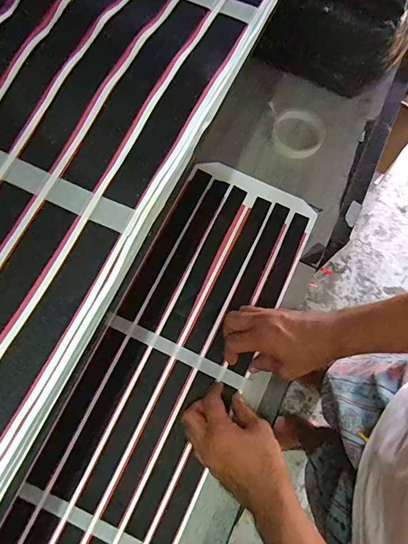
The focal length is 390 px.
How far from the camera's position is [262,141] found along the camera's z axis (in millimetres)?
631

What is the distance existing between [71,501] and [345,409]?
40.1 cm

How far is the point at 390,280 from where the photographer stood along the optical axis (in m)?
1.424

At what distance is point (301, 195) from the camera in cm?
63.0

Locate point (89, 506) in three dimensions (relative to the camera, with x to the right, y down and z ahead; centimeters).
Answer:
(-14.6, 29.8, 50.0)

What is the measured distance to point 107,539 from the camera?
0.489 meters

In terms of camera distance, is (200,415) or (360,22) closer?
(200,415)

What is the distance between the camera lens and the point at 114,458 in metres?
0.530

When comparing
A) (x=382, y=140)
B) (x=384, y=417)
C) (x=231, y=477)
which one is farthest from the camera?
(x=382, y=140)

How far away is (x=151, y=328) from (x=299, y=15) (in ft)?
1.712

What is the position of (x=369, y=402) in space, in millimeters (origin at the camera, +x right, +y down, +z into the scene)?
(237, 187, 561)

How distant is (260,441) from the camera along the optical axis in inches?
17.65

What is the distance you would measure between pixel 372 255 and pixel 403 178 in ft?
1.197

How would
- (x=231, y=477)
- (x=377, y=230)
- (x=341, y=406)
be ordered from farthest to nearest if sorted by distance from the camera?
1. (x=377, y=230)
2. (x=341, y=406)
3. (x=231, y=477)

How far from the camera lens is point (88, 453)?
52.3 cm

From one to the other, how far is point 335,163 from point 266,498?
50.7 centimetres

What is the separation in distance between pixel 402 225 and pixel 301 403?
77.8cm

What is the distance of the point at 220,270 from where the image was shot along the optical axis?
0.597 m

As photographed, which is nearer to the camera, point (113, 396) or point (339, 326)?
point (339, 326)

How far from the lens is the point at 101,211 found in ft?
0.889

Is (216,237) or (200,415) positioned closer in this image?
(200,415)

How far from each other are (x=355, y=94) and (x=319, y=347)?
474 millimetres

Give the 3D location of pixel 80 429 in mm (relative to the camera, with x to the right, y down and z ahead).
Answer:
(-166, 212, 528)
